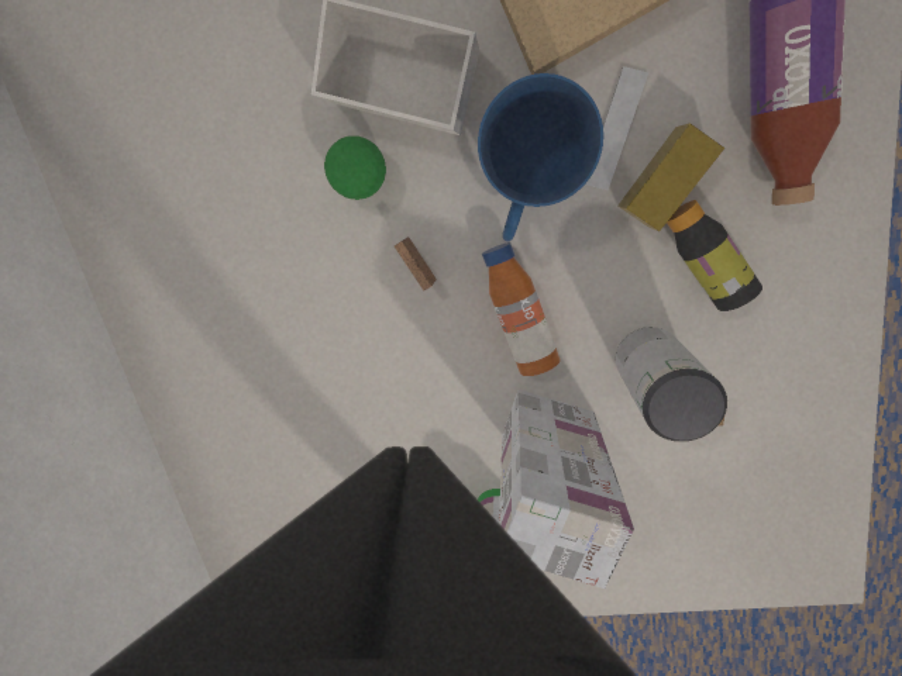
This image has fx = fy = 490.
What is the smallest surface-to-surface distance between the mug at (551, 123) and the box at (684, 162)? 0.05 meters.
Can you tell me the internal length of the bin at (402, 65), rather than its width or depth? 0.12 meters.
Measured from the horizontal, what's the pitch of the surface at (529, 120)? 0 deg.
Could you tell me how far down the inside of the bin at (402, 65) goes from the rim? 0.06 meters.
